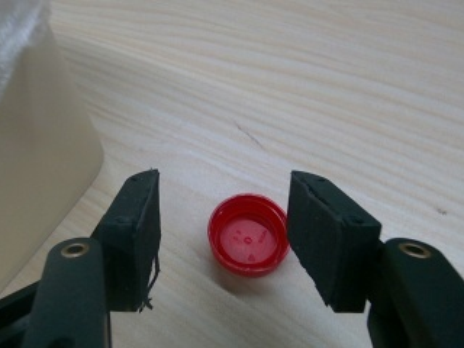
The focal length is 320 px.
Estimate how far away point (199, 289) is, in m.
0.12
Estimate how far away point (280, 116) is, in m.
0.17
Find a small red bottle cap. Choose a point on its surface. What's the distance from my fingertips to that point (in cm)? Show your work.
Where the fingertips would meet: at (221, 192), depth ≈ 11.2 cm
Small red bottle cap: at (247, 228), depth ≈ 13.5 cm
Ahead = object depth - fingertip depth = 13.5 - 11.2 = 2.3 cm
Right of the fingertips ≈ 1.3 cm
Down from the fingertips ≈ 1.7 cm
Total distance = sqrt(ahead^2 + right^2 + down^2) = sqrt(2.3^2 + 1.3^2 + 1.7^2) = 3.1 cm
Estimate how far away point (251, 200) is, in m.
0.13
